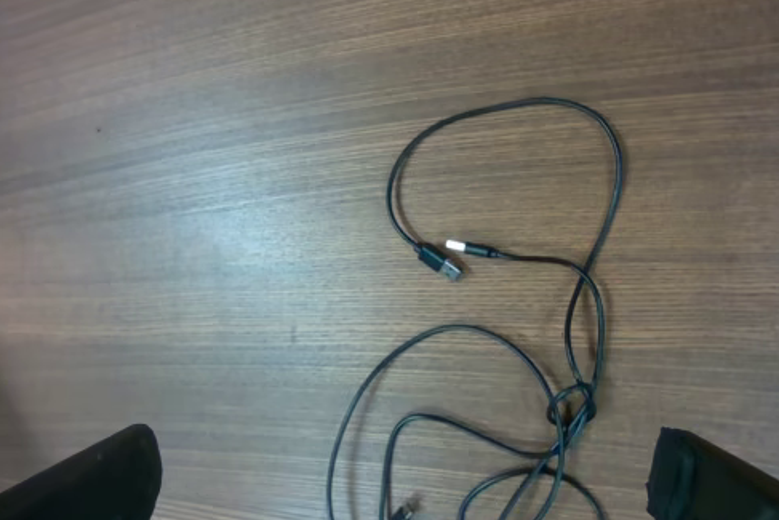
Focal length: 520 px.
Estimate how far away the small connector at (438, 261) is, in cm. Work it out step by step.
Actual span: about 3.3 cm
Opposite edges: (419, 247), (460, 278)
Span in the image = sqrt((460 - 419)^2 + (278 - 247)^2) = 51 px
Depth = focal length * actual span / span in the image = 520 * 3.3 / 51 = 33.6 cm
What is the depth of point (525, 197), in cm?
33.1
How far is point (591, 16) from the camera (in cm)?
32.4
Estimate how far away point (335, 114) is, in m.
0.371
